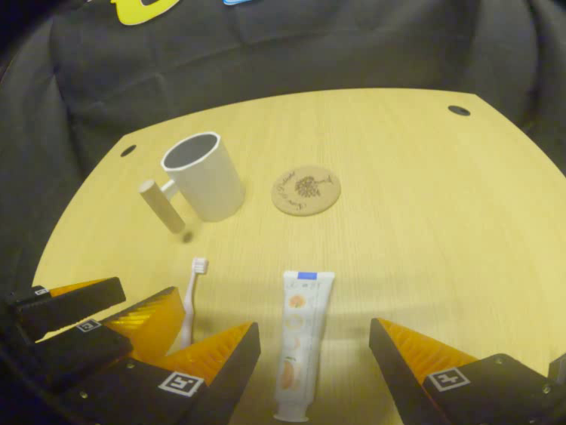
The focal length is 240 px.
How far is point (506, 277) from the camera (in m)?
0.208
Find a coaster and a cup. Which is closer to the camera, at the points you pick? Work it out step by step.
Coaster: pixel (307, 186), depth ≈ 32.3 cm
Cup: pixel (196, 163), depth ≈ 23.2 cm
Compare the depths: 23.2 < 32.3
Closer to the camera: cup
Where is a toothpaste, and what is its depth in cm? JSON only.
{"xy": [307, 285], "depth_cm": 23.6}
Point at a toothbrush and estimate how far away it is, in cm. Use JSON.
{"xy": [200, 265], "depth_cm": 26.3}
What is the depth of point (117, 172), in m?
0.439
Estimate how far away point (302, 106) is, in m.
0.507
